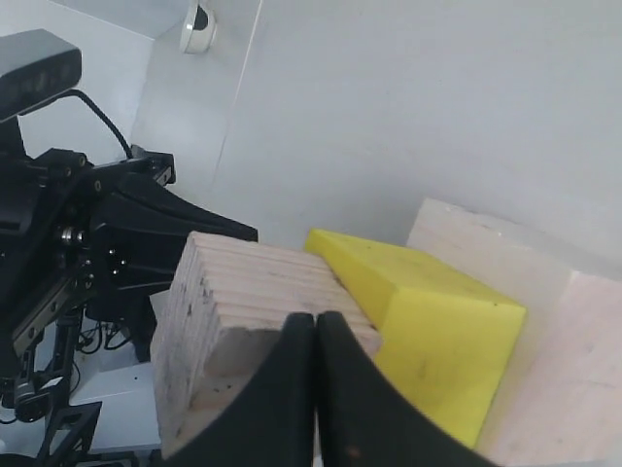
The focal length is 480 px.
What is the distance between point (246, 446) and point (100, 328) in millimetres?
1257

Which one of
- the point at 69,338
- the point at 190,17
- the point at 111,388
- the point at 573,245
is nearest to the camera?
the point at 573,245

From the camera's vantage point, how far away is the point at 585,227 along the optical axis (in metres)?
0.24

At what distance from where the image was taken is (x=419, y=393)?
15.6cm

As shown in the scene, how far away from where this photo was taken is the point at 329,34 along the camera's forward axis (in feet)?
1.77

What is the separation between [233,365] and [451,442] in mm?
70

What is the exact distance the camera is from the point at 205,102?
964mm

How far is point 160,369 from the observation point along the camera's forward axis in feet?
0.51

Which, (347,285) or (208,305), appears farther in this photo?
(347,285)

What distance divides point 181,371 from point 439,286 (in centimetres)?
8.6

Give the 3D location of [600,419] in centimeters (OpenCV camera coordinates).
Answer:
(11.7, 8.2, 19.4)

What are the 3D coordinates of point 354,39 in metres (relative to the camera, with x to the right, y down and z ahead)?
(0.046, -0.178, 0.489)

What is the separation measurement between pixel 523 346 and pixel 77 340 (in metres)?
1.21

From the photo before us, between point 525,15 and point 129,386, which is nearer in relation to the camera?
point 525,15

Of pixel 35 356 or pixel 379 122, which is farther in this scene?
pixel 35 356

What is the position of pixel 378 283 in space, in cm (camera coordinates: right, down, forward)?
(2.2, 2.1, 14.9)

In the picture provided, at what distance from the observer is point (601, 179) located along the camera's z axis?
0.24 meters

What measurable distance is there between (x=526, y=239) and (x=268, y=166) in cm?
44.7

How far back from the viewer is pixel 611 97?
243mm

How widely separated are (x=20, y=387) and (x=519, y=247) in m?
1.25

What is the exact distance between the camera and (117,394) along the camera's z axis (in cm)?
131.5

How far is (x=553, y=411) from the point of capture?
17.8cm

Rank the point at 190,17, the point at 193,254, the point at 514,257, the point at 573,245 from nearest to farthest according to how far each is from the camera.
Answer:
the point at 193,254, the point at 514,257, the point at 573,245, the point at 190,17
